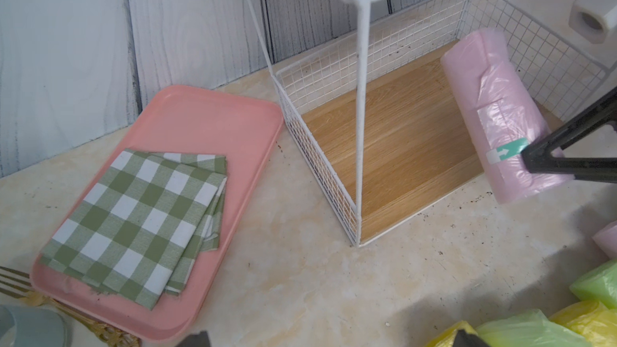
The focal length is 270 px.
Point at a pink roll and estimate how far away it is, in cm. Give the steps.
Location: (504, 122)
Edge pixels: (461, 39), (537, 193)
Size in pixels = sqrt((537 - 461)**2 + (193 - 39)**2) = 172 px
True size ~ 13.1 cm
Depth = focal length * true size / size in pixels = 270 * 13.1 / 172 = 20.6 cm
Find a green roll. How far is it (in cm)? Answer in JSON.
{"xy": [615, 283], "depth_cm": 21.8}
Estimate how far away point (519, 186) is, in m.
0.195
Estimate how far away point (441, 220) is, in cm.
29.6
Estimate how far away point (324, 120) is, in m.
0.363
